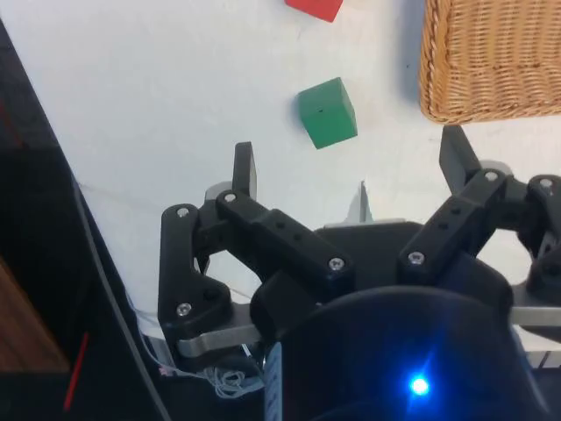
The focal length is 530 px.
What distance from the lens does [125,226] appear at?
2.536ft

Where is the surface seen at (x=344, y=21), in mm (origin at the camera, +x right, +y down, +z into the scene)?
(64, -203, 548)

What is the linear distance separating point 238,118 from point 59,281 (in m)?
0.625

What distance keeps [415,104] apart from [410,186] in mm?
126

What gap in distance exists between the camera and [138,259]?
0.826m

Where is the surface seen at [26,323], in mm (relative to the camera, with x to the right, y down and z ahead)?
(-487, 197, 1025)

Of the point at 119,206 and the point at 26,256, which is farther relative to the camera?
the point at 26,256

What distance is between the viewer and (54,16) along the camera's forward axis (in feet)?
1.806

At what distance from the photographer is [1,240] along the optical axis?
3.539ft

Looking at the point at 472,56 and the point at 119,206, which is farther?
the point at 119,206

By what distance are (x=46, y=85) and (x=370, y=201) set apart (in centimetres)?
42.5

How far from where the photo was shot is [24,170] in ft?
3.941

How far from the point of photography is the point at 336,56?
57.5cm

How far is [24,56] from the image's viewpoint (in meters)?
0.584

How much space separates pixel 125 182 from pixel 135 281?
21.9 cm

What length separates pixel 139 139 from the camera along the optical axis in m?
0.661

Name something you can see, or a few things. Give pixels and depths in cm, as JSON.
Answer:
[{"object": "green cube", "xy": [327, 113], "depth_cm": 56.8}]

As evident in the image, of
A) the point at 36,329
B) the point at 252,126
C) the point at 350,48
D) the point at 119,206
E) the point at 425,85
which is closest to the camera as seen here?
the point at 425,85
